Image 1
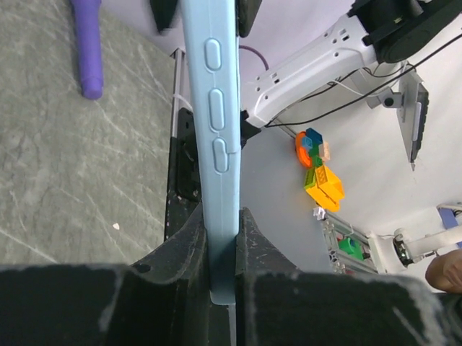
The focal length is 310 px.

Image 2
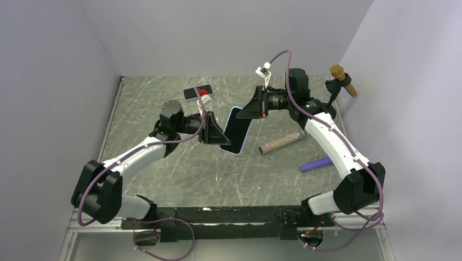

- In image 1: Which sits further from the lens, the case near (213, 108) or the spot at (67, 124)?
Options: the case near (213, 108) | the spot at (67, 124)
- the spot at (67, 124)
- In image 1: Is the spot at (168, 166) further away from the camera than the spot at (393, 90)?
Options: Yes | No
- No
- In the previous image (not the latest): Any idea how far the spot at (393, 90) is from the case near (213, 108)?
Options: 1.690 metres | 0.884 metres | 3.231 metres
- 0.884 metres
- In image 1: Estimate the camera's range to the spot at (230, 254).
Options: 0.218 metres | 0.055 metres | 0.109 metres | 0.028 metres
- 0.109 metres
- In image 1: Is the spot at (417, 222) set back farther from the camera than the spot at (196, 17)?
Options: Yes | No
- Yes
